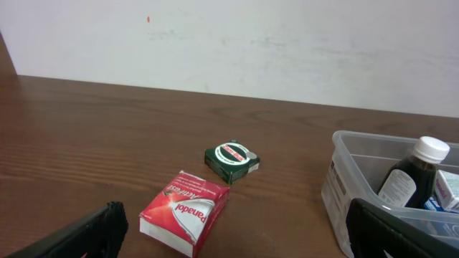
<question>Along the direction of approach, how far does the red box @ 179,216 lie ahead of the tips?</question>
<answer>Around 11.0 cm</answer>
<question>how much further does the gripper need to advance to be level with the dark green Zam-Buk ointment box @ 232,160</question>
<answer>Around 22.1 cm</answer>
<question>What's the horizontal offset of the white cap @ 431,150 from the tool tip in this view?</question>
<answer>Right: 23.0 cm</answer>
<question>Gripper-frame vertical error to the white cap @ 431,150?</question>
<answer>Down: 6.6 cm</answer>
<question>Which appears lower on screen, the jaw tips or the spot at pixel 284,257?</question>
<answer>The spot at pixel 284,257</answer>
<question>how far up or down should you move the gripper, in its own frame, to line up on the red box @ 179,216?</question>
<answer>Down: 11.8 cm</answer>
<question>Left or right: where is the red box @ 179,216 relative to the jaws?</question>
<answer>Left</answer>
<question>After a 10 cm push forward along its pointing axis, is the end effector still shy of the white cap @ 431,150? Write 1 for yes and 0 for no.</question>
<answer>1</answer>
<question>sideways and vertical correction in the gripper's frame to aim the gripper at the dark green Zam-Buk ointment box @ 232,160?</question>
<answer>Right: 0.1 cm, down: 12.2 cm</answer>
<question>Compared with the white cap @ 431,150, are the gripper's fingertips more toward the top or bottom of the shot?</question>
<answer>Bottom</answer>
